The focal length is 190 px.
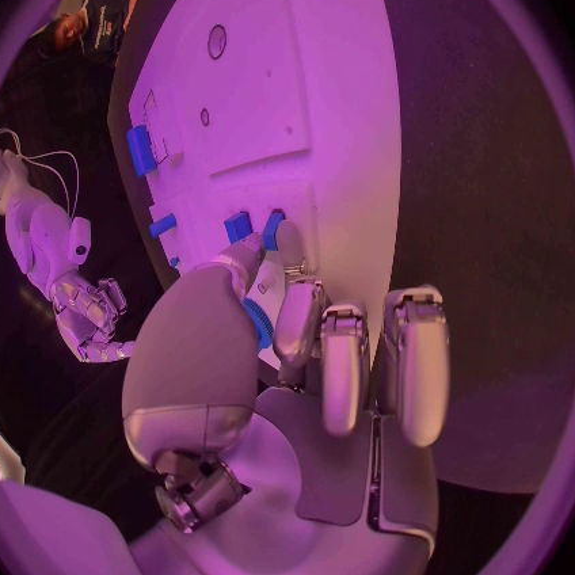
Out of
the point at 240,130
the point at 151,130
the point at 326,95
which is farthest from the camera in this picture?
the point at 151,130

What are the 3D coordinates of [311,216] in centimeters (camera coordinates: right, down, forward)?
(1.5, -3.6, 11.4)

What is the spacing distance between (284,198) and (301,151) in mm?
28

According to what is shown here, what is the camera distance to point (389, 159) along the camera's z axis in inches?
3.08

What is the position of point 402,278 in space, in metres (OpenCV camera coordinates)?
(0.072, -0.004, 0.103)

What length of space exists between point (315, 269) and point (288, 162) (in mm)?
62

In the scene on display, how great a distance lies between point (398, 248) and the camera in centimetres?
9.7

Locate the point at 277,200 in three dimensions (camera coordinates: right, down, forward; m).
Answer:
(-0.007, -0.048, 0.121)

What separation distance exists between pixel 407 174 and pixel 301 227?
0.228 ft

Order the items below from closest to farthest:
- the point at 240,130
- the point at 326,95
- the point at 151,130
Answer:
the point at 326,95 → the point at 240,130 → the point at 151,130

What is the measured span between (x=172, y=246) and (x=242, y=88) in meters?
0.251

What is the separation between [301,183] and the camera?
0.107 metres

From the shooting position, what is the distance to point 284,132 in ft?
0.314

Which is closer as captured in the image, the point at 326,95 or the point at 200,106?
the point at 326,95

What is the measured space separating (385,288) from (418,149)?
0.069 m

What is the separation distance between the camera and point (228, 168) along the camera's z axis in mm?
132

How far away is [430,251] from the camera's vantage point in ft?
0.286

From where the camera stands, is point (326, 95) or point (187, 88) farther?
point (187, 88)

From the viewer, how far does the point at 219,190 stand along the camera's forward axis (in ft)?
0.517

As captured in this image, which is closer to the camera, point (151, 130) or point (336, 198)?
point (336, 198)

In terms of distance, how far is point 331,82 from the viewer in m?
0.073

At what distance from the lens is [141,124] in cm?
18.3
